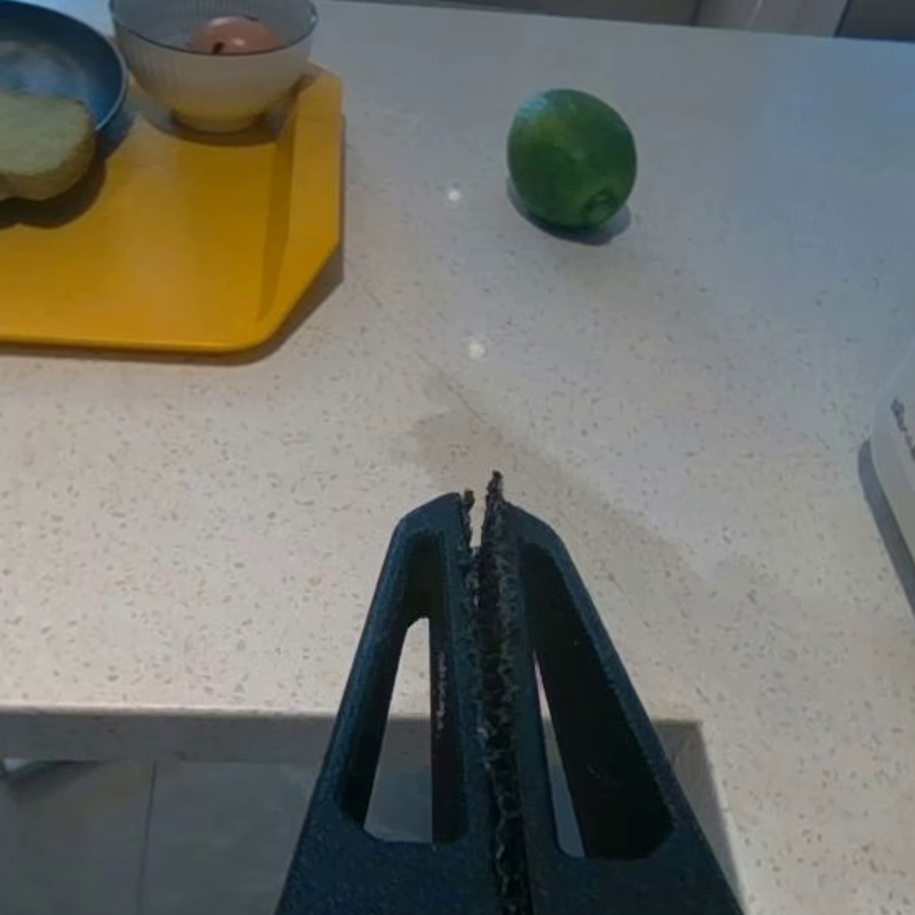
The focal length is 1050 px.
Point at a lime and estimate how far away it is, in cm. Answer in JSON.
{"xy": [571, 139], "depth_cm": 55.3}
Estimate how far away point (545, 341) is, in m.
0.528
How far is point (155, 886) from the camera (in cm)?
122.4
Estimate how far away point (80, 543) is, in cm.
42.4
